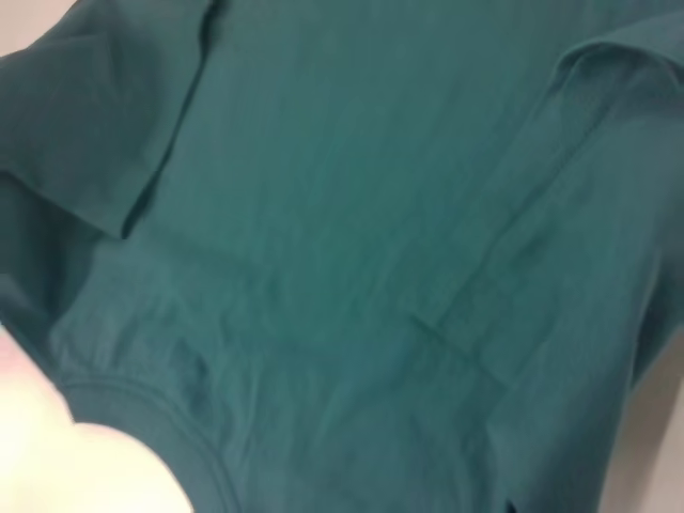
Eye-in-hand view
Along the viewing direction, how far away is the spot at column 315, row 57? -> 0.356 metres
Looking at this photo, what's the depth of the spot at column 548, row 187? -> 0.253 metres
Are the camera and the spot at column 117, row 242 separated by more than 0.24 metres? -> yes
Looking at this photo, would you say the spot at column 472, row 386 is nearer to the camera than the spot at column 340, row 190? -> yes
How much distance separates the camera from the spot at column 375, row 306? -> 0.286 metres
